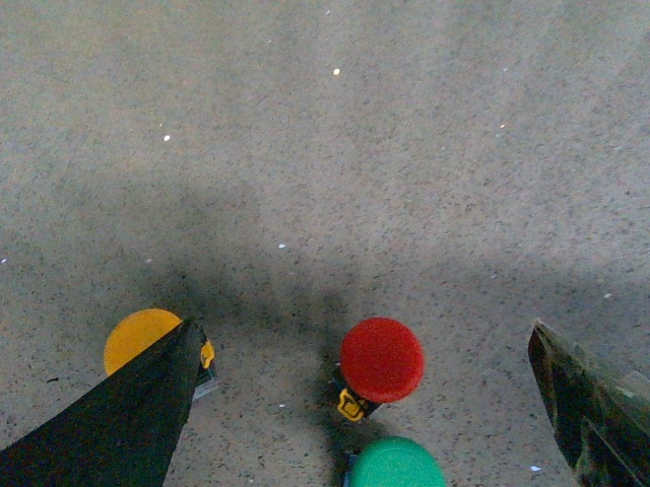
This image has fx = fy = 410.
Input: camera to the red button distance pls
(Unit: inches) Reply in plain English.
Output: The red button sits about 6.7 inches away.
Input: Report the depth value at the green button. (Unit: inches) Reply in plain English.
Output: Its depth is about 5.9 inches.
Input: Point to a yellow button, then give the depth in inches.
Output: [137, 338], 7.2 inches
